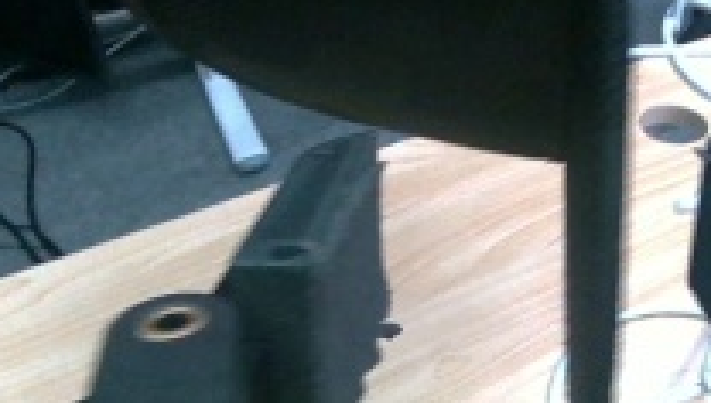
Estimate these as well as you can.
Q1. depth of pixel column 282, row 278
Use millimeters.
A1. 76 millimeters

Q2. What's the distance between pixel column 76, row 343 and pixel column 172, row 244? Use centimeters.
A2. 8.0 centimeters

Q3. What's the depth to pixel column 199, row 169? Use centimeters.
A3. 152.2 centimeters

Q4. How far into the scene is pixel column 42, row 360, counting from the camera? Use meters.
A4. 0.426 meters

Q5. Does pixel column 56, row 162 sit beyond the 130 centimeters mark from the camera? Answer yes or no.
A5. yes

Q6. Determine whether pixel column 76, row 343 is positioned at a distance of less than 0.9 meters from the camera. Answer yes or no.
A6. yes

